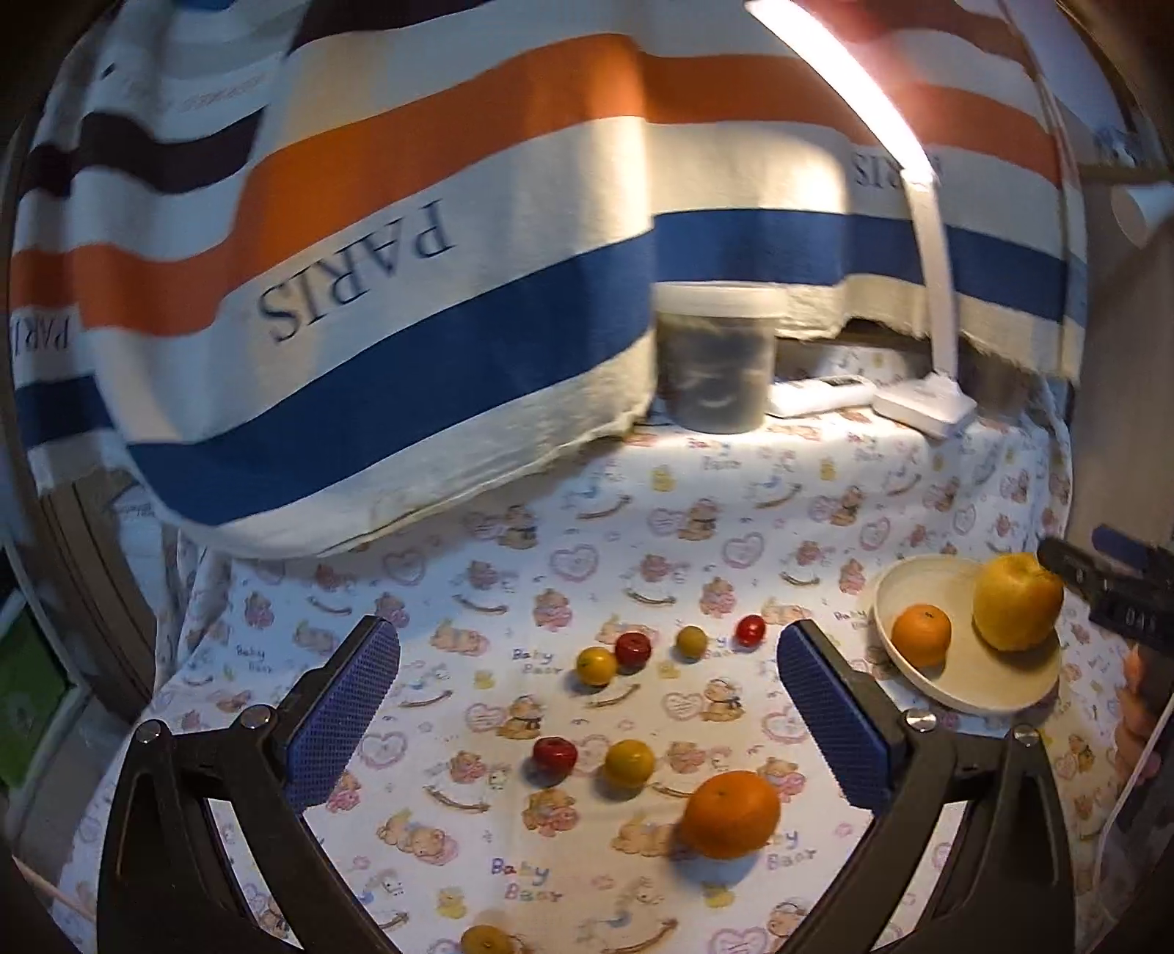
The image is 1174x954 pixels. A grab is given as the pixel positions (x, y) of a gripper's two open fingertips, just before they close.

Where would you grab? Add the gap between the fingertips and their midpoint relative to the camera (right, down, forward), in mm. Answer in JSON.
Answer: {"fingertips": [[524, 771], [589, 751]], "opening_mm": 41, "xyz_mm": [-16, 159, 229]}

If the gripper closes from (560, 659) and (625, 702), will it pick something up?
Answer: Yes

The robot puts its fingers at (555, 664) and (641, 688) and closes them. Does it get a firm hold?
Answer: Yes

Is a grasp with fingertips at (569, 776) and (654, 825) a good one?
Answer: No

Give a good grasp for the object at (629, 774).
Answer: [[587, 771], [673, 771]]

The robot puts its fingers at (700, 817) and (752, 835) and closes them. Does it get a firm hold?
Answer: No

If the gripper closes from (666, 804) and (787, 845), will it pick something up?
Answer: Yes

